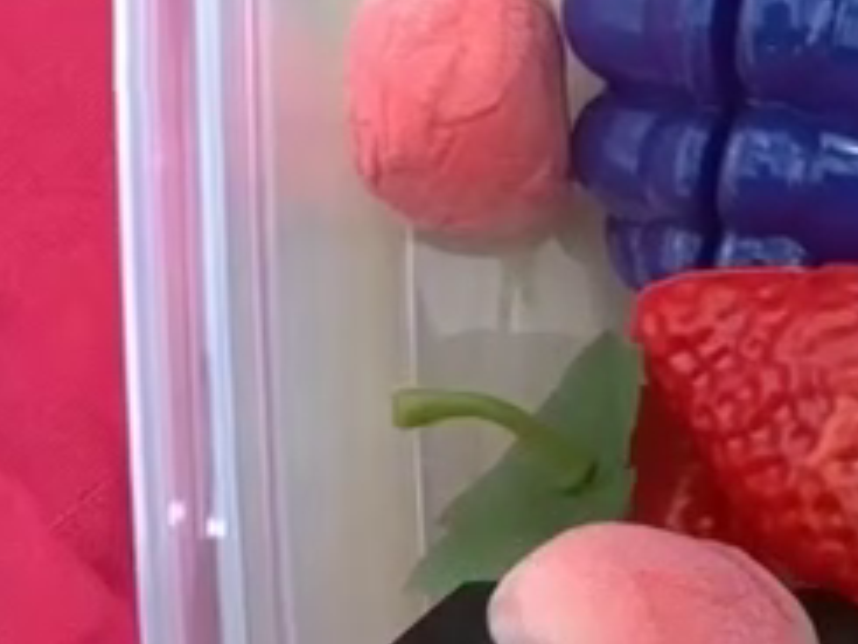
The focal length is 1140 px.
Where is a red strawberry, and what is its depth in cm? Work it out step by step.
Location: (828, 372)
Edge pixels: (826, 267), (826, 586)
Apparent size = 586 − 267 = 319 px
Physical size ≈ 2.9 cm
Depth = focal length × physical size ÷ apparent size = 1140 × 2.9 ÷ 319 = 10.4 cm
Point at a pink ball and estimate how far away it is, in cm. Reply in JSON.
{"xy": [649, 631], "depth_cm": 8.6}
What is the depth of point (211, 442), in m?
0.139
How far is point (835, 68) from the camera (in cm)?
10.4
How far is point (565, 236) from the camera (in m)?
0.143
